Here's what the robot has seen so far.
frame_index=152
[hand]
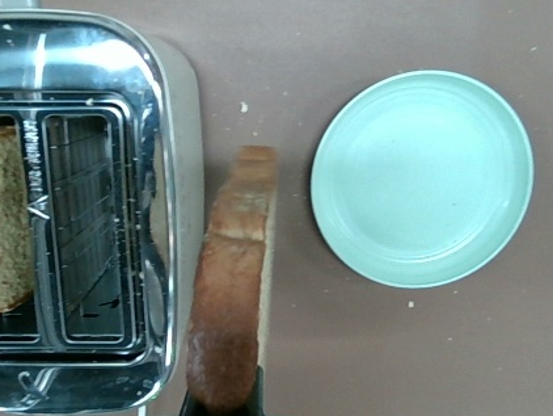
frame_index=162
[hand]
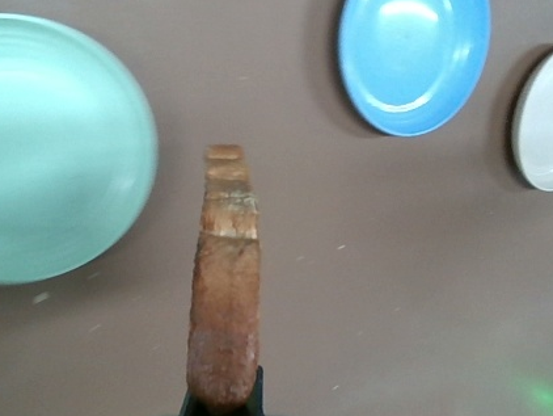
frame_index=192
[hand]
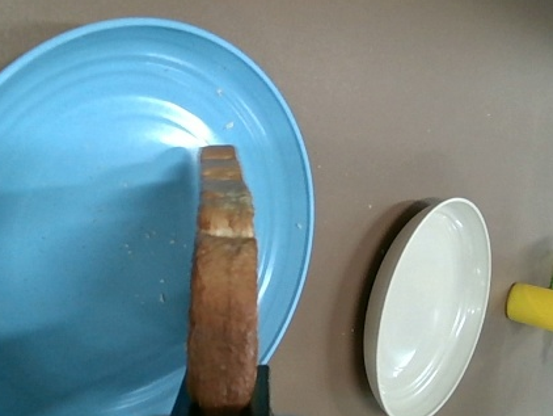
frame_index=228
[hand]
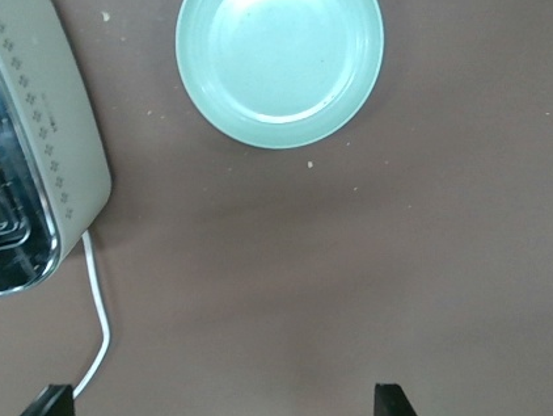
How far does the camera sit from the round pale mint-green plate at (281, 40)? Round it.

~50 cm

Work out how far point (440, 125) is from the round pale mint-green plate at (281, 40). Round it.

~19 cm

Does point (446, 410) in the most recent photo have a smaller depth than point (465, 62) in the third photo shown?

no

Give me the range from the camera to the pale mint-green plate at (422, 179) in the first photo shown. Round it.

~48 cm

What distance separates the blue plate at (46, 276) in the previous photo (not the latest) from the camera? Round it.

~21 cm

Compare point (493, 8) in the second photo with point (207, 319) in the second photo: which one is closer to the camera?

point (207, 319) in the second photo

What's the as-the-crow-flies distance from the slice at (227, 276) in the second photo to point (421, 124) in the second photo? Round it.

~49 cm

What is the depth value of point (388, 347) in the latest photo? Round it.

~64 cm

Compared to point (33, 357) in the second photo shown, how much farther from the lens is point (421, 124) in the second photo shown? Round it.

~13 cm

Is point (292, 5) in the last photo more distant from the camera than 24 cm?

yes

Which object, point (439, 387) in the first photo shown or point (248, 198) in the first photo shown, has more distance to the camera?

point (439, 387) in the first photo shown

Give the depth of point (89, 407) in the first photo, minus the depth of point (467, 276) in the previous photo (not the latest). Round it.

-20 cm

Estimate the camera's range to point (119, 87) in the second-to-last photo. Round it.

~22 cm

